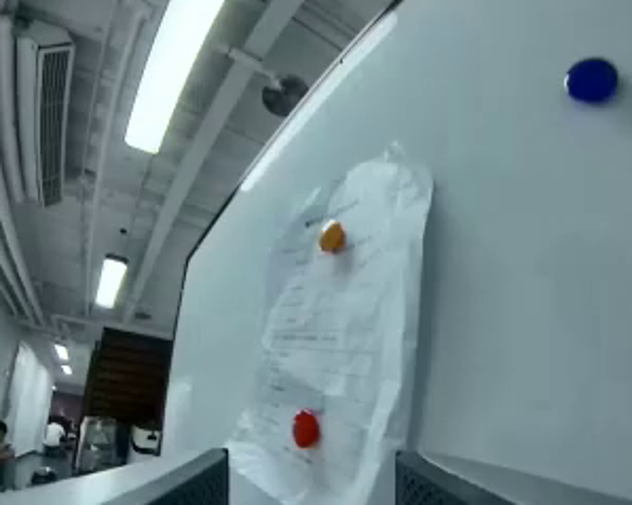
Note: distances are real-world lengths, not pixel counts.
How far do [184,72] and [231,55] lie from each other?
211 mm

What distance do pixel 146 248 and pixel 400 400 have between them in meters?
2.92

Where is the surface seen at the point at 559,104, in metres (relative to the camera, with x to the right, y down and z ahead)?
(0.139, -0.088, 0.151)

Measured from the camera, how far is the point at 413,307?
0.19 metres

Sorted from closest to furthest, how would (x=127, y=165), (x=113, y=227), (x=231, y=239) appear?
1. (x=231, y=239)
2. (x=127, y=165)
3. (x=113, y=227)

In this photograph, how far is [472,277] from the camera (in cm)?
17.0

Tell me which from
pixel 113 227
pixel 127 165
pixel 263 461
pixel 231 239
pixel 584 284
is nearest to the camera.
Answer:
pixel 584 284

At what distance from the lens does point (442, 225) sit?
0.20 m

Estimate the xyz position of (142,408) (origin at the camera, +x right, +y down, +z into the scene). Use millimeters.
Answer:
(-2541, 2248, 3986)

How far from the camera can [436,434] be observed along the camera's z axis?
5.97 inches

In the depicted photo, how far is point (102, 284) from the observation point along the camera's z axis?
2.64 meters

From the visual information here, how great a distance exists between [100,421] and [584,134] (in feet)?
16.37

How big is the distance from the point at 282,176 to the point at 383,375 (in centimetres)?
33.2

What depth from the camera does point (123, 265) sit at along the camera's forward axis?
238.9cm

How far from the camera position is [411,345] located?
182mm

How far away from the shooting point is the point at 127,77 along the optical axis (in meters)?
1.38

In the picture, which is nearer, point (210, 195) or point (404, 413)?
point (404, 413)

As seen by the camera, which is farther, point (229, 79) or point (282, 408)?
point (229, 79)

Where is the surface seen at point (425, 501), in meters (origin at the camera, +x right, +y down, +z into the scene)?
(0.032, 0.071, 0.074)

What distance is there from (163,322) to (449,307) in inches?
168.59

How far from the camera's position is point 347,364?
8.77 inches

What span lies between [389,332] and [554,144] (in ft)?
0.49

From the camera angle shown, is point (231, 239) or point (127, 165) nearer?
point (231, 239)
